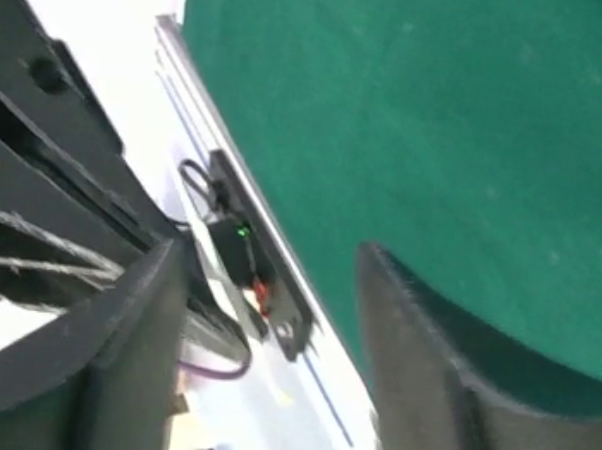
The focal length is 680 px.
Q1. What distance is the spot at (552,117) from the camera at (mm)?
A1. 254

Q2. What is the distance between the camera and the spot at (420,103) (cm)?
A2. 32.6

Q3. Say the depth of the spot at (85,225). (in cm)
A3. 15.2

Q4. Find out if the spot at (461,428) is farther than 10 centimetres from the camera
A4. No.

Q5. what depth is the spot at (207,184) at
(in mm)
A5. 635

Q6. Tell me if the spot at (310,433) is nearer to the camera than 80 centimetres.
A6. Yes.

